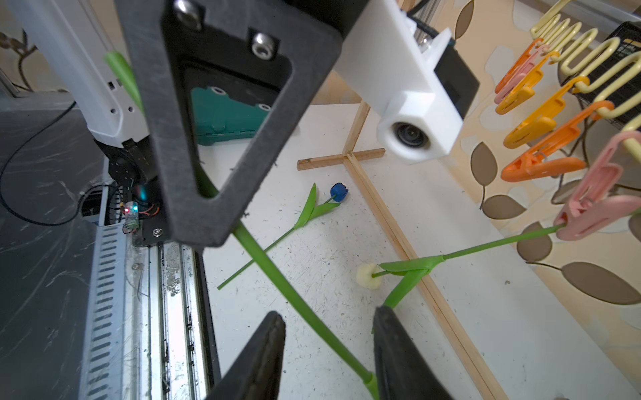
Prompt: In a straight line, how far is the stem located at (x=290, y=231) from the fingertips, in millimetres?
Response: roughly 368 millimetres

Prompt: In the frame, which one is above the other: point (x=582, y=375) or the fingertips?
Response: The fingertips appear above point (x=582, y=375) in the frame.

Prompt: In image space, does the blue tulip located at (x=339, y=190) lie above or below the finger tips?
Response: The blue tulip located at (x=339, y=190) appears above the finger tips in the photo.

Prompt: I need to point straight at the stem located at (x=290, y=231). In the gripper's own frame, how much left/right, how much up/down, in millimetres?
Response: The alignment correction needed for the stem located at (x=290, y=231) in the gripper's frame is 74 millimetres to the left and 175 millimetres down.

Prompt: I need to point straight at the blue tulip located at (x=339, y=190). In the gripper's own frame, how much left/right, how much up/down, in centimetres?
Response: It's 2.9 centimetres to the right and 13.6 centimetres down.

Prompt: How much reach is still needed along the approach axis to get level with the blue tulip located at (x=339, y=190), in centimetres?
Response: 41.2 centimetres more.

